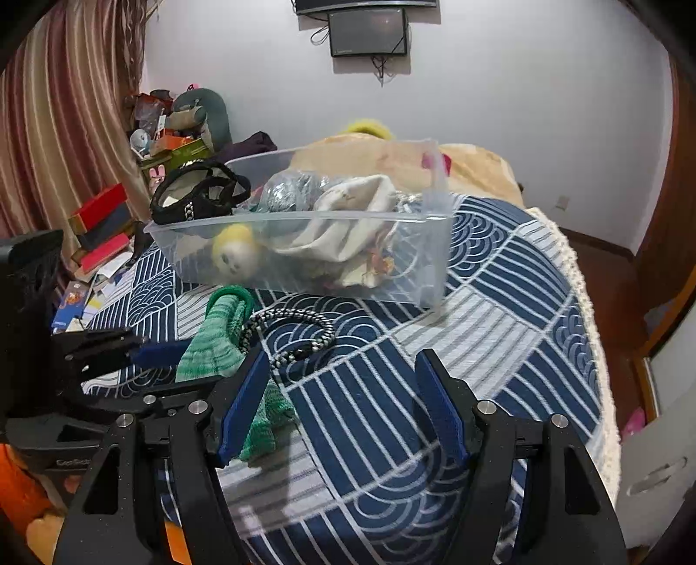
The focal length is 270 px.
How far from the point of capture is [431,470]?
0.105 m

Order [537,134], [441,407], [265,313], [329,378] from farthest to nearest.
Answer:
[537,134] > [265,313] > [329,378] > [441,407]

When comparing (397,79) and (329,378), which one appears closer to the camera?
(329,378)

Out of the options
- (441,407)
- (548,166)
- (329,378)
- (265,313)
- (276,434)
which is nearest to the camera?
(441,407)

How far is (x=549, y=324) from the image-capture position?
0.436ft

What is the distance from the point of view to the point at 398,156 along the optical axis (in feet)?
0.828

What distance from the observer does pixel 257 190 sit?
12.47 inches

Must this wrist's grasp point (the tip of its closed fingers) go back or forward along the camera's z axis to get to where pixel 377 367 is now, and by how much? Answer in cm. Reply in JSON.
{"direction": "forward", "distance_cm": 2.4}

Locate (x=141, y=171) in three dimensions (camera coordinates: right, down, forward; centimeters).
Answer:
(-130.9, -76.7, 128.1)

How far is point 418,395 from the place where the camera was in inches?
5.37

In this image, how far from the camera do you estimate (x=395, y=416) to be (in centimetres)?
12.9

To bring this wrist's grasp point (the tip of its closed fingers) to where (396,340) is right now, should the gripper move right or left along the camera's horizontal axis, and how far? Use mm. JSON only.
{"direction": "right", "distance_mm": 34}

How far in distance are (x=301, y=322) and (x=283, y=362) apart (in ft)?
0.112

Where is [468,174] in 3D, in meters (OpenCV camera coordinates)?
(0.339, -0.304, 0.613)

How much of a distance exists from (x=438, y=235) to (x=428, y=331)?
65mm

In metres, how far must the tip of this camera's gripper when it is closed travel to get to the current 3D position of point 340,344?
0.039

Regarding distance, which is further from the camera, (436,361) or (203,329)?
(203,329)

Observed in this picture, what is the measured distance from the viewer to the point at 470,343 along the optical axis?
15.3 centimetres

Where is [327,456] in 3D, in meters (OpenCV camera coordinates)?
(-0.007, 0.085, 0.117)

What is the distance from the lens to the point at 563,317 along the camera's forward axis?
134mm

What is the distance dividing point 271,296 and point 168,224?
4.24 inches

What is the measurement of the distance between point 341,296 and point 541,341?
0.467 ft

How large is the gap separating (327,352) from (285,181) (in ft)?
0.417

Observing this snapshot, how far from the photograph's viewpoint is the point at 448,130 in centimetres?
120.5

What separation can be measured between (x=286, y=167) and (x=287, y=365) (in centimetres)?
23.4

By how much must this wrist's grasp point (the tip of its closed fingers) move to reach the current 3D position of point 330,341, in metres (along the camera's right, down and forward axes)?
(-0.008, -0.003, 0.040)

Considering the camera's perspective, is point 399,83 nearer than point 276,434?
No
